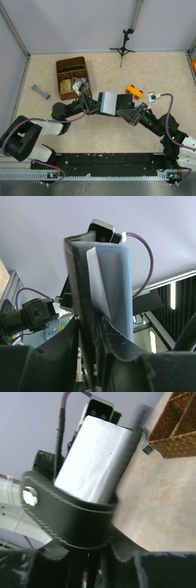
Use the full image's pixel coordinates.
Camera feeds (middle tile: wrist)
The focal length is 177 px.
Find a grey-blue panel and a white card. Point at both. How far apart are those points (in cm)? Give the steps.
Grey-blue panel: at (116, 290), depth ≈ 13.5 cm
White card: at (96, 279), depth ≈ 12.8 cm
Difference in the image plane ≈ 1.7 cm
Depth difference = 13.5 - 12.8 = 0.7 cm
Total distance = sqrt(difference in the image plane^2 + depth difference^2) = sqrt(1.7^2 + 0.7^2) = 1.8 cm
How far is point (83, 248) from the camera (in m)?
0.120
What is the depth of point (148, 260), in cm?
84.2
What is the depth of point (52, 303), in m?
0.502
